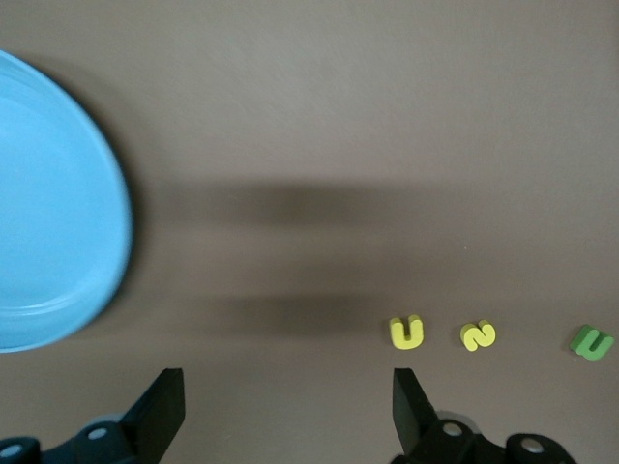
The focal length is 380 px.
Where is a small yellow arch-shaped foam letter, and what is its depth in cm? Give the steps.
Location: (402, 340)
Edges: (391, 335), (423, 330)
Size in pixels = sqrt((423 - 391)^2 + (335 - 330)^2) = 32 px
Physical size ≈ 2.4 cm
Distance from the camera = focal length * physical size / size in pixels = 380 * 2.4 / 32 = 28.5 cm
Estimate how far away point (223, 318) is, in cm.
28.2
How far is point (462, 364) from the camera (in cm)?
30.0
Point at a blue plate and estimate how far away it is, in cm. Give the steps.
Location: (65, 210)
Edges: (65, 94), (65, 335)
Size in pixels = 335 - 94 = 241 px
Physical size ≈ 16.0 cm
Distance from the camera = focal length * physical size / size in pixels = 380 * 16.0 / 241 = 25.2 cm
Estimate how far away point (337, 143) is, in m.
0.253
